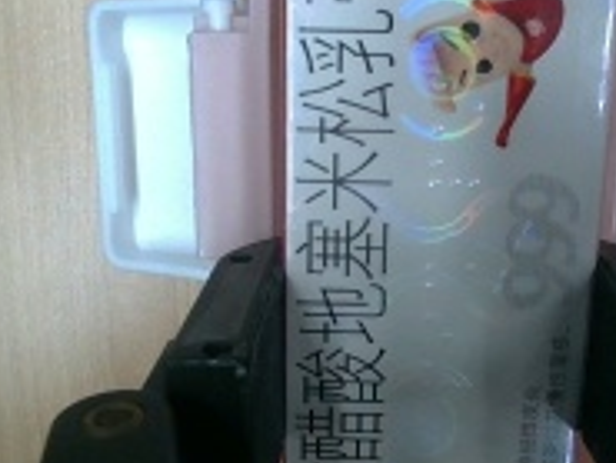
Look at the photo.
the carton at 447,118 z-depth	9 centimeters
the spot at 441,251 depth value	9 centimeters
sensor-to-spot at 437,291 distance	9 centimeters
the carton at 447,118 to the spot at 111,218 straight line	7 centimeters
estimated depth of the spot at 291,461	10 centimeters
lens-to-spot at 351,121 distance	9 centimeters
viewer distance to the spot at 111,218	13 centimeters
